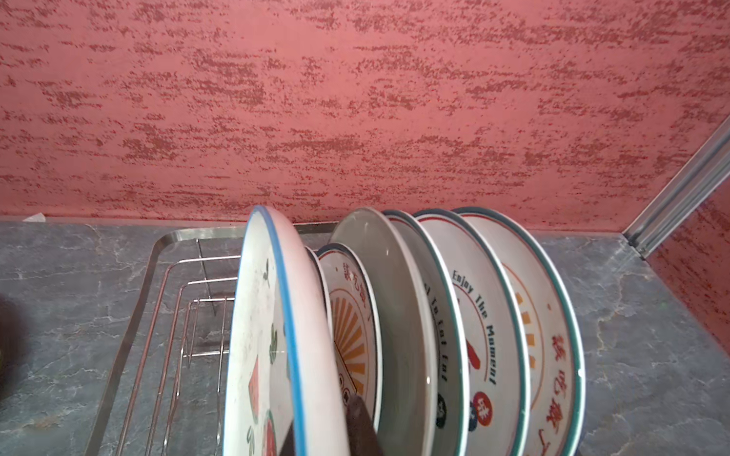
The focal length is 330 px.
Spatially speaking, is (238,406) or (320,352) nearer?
(320,352)

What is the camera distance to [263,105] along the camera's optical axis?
388mm

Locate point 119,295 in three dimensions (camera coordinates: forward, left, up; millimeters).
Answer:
(371, 303, -78)

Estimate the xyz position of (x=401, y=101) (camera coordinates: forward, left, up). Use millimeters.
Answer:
(409, -42, 143)

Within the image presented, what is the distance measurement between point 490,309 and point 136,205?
0.503 metres

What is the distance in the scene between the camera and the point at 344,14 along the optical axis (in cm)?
33.7

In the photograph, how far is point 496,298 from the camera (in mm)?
200

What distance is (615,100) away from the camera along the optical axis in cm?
45.2

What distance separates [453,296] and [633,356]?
0.379 metres

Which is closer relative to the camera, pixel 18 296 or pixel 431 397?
pixel 431 397

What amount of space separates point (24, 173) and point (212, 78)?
12.55 inches

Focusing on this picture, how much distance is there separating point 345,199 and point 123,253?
1.050ft

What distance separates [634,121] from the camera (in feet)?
1.566

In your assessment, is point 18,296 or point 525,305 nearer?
point 525,305

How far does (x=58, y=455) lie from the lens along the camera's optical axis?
0.843 feet

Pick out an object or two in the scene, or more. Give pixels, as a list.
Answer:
- silver wire dish rack [126,352]

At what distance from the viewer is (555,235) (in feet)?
1.833

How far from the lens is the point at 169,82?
355mm
